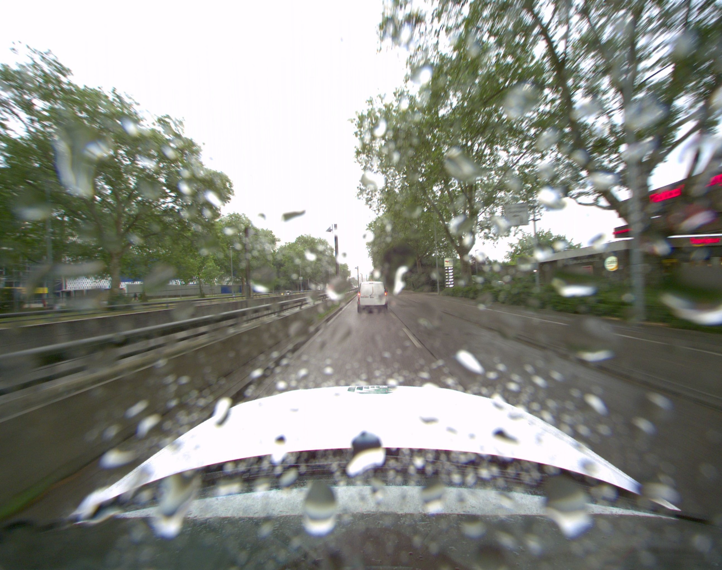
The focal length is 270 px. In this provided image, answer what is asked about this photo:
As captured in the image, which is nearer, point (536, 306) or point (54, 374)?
point (54, 374)

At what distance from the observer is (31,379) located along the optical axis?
804 centimetres

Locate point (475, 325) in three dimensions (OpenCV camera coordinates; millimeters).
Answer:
(4065, 1552, 10051)

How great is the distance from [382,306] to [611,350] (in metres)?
10.0

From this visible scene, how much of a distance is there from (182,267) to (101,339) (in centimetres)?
4664

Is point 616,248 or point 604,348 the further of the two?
point 616,248

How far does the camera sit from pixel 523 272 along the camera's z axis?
35157 millimetres

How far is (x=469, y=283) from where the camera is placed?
26.4 metres

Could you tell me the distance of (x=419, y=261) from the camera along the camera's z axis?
50.0 meters

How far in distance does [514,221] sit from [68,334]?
1928 cm

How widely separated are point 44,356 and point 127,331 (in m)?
2.86

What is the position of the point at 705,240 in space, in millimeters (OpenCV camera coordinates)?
(27657, -3469, 21991)

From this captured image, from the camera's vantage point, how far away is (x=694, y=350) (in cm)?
514

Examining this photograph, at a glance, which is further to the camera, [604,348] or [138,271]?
[138,271]

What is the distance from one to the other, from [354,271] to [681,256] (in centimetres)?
2809

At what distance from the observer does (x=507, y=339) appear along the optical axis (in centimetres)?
759

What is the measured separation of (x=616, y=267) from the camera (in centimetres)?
2365

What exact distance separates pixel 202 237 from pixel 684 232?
4928 cm

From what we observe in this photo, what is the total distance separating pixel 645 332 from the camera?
22.6ft

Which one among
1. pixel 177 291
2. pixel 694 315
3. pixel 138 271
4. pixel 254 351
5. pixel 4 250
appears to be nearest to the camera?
pixel 254 351

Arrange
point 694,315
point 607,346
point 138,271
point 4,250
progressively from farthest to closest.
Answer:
point 138,271 > point 4,250 > point 694,315 > point 607,346

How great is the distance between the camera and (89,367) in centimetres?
981

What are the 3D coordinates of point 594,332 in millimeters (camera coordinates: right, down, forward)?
(6052, 1287, 7145)
